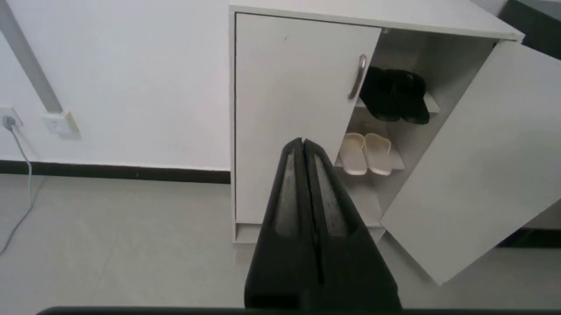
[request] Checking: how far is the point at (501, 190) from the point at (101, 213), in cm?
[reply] 95.4 cm
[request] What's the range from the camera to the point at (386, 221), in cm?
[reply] 74.4 cm
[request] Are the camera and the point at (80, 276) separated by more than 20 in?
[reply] Yes
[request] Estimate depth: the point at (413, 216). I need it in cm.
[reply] 66.2 cm
